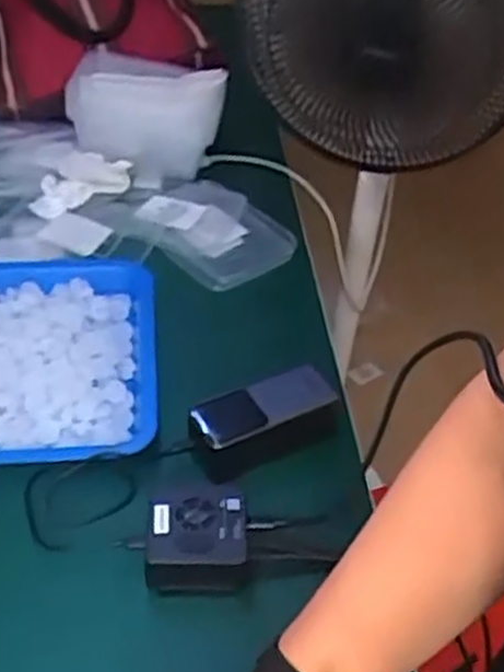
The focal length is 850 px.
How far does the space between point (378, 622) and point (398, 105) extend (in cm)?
66.4

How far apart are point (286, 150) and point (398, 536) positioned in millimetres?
696

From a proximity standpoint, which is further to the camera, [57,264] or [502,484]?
[57,264]

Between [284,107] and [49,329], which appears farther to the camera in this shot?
[284,107]

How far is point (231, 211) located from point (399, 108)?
211 mm

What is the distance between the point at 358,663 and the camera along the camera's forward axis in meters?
0.411

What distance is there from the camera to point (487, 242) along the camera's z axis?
6.427 feet

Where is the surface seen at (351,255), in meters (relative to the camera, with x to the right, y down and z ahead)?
(0.132, -0.103, 1.138)

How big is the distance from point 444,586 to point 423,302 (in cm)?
155.6

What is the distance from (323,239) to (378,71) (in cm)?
26.5

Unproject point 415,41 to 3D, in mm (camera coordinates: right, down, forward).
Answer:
(164, -291, 882)

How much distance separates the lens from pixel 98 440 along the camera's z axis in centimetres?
73.3

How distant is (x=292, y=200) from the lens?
1.066m

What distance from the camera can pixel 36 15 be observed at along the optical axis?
3.197ft

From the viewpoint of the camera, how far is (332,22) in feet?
2.777

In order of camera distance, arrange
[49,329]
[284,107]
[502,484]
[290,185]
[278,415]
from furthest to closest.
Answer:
[290,185] > [284,107] > [49,329] > [278,415] > [502,484]

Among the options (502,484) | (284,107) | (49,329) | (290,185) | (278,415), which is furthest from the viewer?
(290,185)

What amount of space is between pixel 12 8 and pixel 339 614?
0.823 meters

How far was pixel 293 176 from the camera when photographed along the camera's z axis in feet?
3.456

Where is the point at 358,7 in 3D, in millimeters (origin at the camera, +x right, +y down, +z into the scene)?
(100, -304, 830)

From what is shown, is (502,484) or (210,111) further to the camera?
(210,111)

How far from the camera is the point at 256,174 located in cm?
103.9

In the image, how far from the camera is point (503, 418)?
39.8 cm
